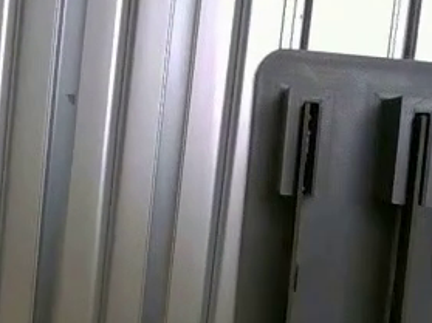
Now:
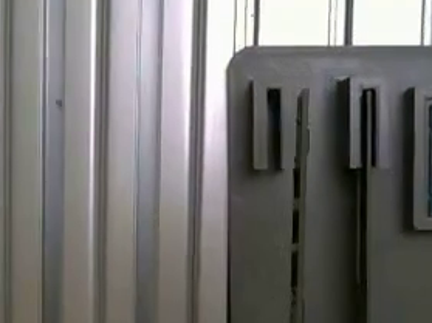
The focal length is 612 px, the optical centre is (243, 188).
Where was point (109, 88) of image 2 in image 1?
[129, 84]
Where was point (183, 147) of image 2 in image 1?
[210, 159]
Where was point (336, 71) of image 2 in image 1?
[383, 88]
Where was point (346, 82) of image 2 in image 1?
[395, 102]
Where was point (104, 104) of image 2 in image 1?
[123, 101]
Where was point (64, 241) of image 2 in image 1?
[64, 251]
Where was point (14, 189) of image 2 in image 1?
[14, 187]
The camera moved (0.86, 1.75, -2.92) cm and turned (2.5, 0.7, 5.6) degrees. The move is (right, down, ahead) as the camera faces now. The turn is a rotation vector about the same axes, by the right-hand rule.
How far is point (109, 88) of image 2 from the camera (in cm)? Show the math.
Match in image 1: (129, 84)
Lens distortion: small
With the camera's turn undone = (129, 84) rotated by (-2.5, -0.7, -5.6) degrees = (114, 123)
Shift in y = 123 - 88 = 35 px
Pixels from centre = 123 - 188 = -65 px
Depth = (focal length · move down - pixels from centre · move ahead) / shift = (612 · 1.75 - (-65) · (-2.92)) / 35 = (1071 - 189.8) / 35 = 881.2 / 35 = 25.2 cm
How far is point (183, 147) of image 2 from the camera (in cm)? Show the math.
Match in image 1: (210, 159)
Lens distortion: small
With the camera's turn undone = (210, 159) rotated by (-2.5, -0.7, -5.6) degrees = (201, 189)
Shift in y = 189 - 147 = 42 px
Pixels from centre = 189 - 188 = 1 px
Depth = (focal length · move down - pixels from centre · move ahead) / shift = (612 · 1.75 - 1 · (-2.92)) / 42 = (1071 - (-2.92)) / 42 = 1073.92 / 42 = 25.6 cm
